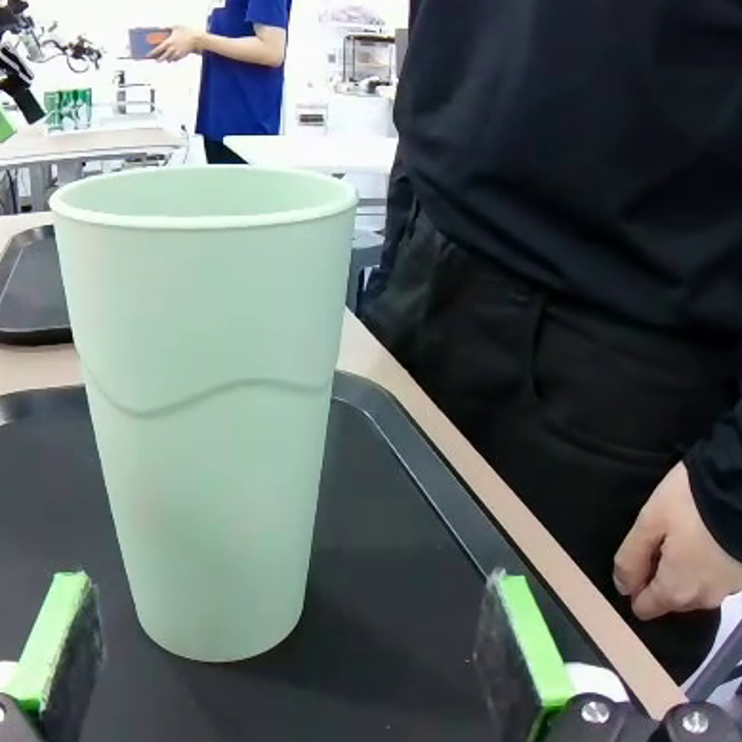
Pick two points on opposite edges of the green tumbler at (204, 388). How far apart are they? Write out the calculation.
Actual span ≈ 17.4 cm
Edge pixels: (204, 166), (204, 660)
Apparent span = 660 - 166 = 494 px
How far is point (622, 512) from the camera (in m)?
0.422
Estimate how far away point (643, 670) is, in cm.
22.1
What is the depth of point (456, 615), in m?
0.259
